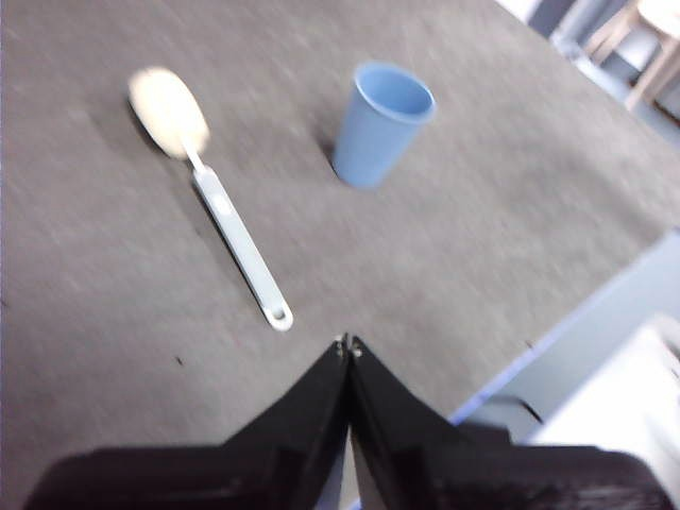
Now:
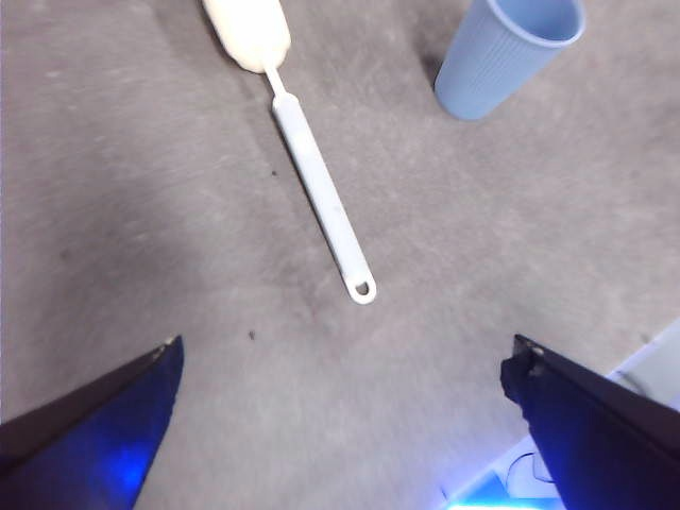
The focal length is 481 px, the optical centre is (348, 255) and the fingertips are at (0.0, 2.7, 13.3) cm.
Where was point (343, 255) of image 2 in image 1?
[261, 292]
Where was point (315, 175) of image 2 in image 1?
[233, 230]
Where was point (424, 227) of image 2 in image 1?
[332, 268]
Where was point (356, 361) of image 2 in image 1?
[277, 377]
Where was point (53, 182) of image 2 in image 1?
out of view
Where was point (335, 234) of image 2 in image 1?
[253, 275]
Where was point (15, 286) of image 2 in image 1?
out of view
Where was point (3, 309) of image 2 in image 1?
out of view
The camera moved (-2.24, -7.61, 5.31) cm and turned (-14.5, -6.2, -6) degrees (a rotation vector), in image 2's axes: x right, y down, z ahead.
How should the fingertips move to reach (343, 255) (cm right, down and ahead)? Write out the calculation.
Same point in image 1: (261, 292)
Lens distortion: small
Without the rotation = (261, 292) rotated by (14.5, 6.2, 6) degrees = (316, 163)
Disparity in y = 163 - 255 = -92 px
Pixels from centre = 163 - 255 = -92 px
Depth = (focal length * move down - pixels from centre * move ahead) / disparity = (481 * (-7.61) - (-92) * 5.31) / (-92) = (-3660.41 - (-488.52)) / (-92) = -3171.89 / (-92) = 34.5 cm
Right of the camera = (x - centre x) * depth / focal length = (343 - 348) * 34.5 / 481 = -0.4 cm
Down from the camera = (y - centre y) * depth / focal length = (255 - 255) * 34.5 / 481 = 0.0 cm
From the fingertips = (right, down, depth) - fingertips = (-0.4, 0.0, 34.5) - (0.0, 2.7, 13.3) = (-0.4, -2.7, 21.2) cm
Would the fingertips close on that exact spot? no
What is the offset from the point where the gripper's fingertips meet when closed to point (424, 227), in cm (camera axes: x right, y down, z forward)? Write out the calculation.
Same point in image 1: (332, 268)
Lens distortion: small
Without the rotation = (332, 268) rotated by (14.5, 6.2, 6) degrees = (390, 145)
Disparity in y = 145 - 227 = -82 px
Pixels from centre = 145 - 255 = -110 px
Depth = (focal length * move down - pixels from centre * move ahead) / disparity = (481 * (-7.61) - (-110) * 5.31) / (-82) = (-3660.41 - (-584.1)) / (-82) = -3076.31 / (-82) = 37.5 cm
Right of the camera = (x - centre x) * depth / focal length = (424 - 348) * 37.5 / 481 = 5.9 cm
Down from the camera = (y - centre y) * depth / focal length = (227 - 255) * 37.5 / 481 = -2.2 cm
From the fingertips = (right, down, depth) - fingertips = (5.9, -2.2, 37.5) - (0.0, 2.7, 13.3) = (5.9, -4.9, 24.2) cm
Would the fingertips close on that exact spot? no
